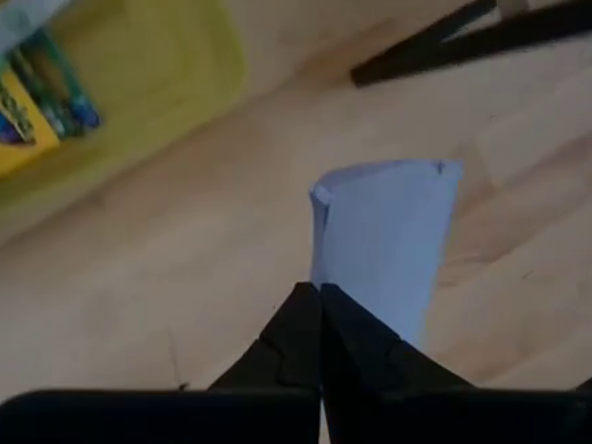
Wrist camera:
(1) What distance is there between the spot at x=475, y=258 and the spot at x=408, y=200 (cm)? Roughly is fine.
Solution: Approximately 21 cm.
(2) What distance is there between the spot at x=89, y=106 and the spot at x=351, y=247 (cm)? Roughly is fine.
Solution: Approximately 18 cm.
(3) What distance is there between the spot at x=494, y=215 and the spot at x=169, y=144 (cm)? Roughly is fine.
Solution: Approximately 23 cm.
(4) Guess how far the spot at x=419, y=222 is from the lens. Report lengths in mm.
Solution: Approximately 141 mm.
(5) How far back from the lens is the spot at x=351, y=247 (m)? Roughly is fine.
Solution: Approximately 0.13 m.
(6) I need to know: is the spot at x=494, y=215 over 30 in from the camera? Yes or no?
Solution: No.
